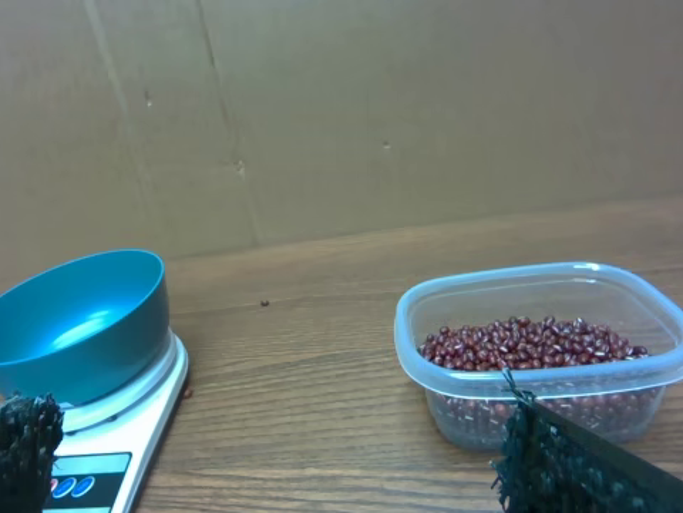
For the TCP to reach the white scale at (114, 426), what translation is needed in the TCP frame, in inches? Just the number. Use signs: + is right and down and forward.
[-5.2, +7.5, +7.5]
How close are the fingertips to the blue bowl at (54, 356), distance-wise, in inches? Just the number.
10.5
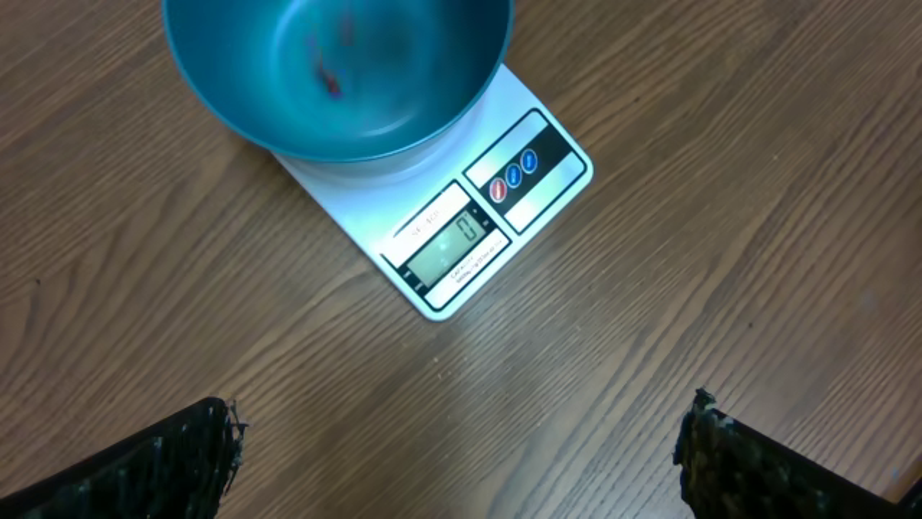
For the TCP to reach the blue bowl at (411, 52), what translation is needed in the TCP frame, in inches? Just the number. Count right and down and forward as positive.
[-1.2, -2.4, +9.6]
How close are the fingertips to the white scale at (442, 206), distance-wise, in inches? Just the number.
8.5
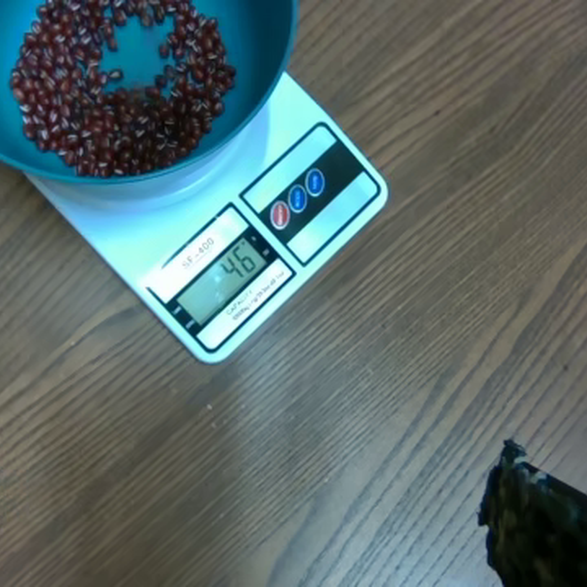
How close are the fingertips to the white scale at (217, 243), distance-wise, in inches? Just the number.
8.4
